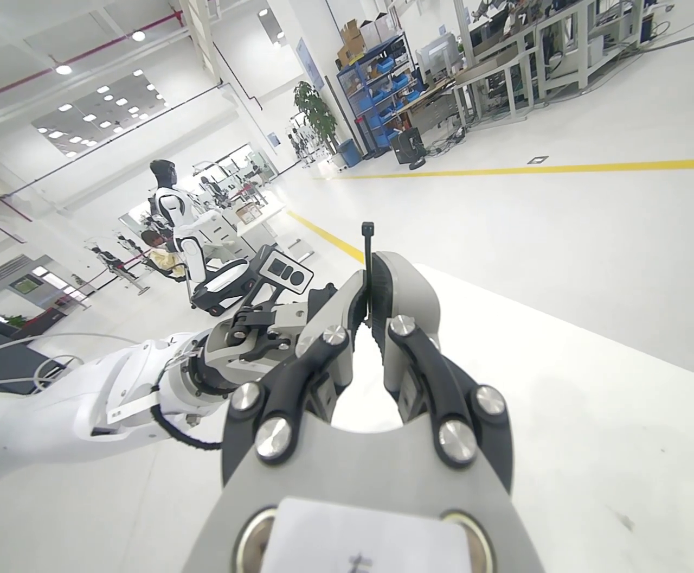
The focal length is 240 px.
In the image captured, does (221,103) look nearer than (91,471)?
No

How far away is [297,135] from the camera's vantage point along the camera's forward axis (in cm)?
642.9

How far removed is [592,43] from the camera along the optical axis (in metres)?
2.502

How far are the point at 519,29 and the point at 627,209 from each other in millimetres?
3169

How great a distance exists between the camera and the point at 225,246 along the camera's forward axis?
3.247m

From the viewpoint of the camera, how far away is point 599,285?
42.14 inches

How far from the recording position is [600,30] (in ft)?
8.828

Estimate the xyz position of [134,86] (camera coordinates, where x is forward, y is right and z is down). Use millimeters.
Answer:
(5688, -5494, -4273)

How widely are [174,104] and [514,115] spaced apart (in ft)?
24.766

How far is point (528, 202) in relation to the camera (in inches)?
67.68

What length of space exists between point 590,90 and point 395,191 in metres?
2.293

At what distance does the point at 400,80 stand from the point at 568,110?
313.8 centimetres

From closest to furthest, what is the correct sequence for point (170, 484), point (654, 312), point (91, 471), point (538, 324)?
point (538, 324), point (654, 312), point (170, 484), point (91, 471)

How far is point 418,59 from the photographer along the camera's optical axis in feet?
11.159

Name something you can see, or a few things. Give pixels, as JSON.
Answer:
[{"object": "black zip tie", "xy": [367, 240]}]

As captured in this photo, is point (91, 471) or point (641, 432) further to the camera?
point (91, 471)

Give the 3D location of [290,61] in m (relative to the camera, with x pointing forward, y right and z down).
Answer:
(6.228, -1.996, -5.313)

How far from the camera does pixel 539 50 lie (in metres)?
2.759
